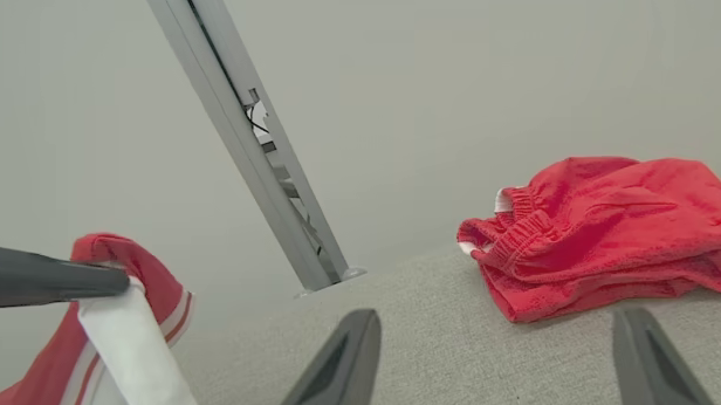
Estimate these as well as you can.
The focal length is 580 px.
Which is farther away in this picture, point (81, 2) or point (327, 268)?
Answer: Of point (81, 2) and point (327, 268), the camera is farther from point (327, 268).
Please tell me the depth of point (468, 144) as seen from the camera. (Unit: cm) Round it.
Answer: Along the camera's viewing axis, point (468, 144) is 76 centimetres out.
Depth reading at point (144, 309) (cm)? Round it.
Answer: Point (144, 309) has a depth from the camera of 23 centimetres.
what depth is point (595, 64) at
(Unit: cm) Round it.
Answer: Looking through the camera, point (595, 64) is about 72 centimetres away.
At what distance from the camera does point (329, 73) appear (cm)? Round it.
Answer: The camera's distance to point (329, 73) comes out to 73 centimetres.
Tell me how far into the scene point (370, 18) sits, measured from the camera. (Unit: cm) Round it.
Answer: Measured from the camera, point (370, 18) is 70 centimetres away.
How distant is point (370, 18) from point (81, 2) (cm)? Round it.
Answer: Between point (81, 2) and point (370, 18), the distance is 31 centimetres.
